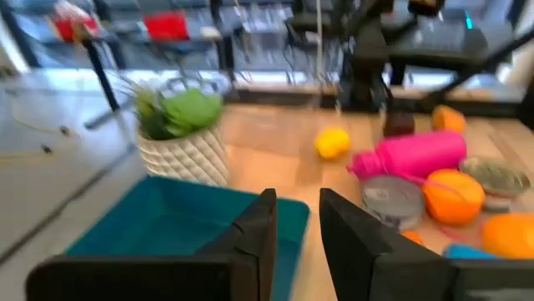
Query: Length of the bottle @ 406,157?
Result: The longest measurement of the bottle @ 406,157 is around 7.7 in.
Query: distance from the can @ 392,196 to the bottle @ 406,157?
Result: In the real scene, the can @ 392,196 and the bottle @ 406,157 are separated by 3.0 in, point to point.
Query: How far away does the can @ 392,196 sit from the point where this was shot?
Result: The can @ 392,196 lies at roughly 15.3 in from the camera.
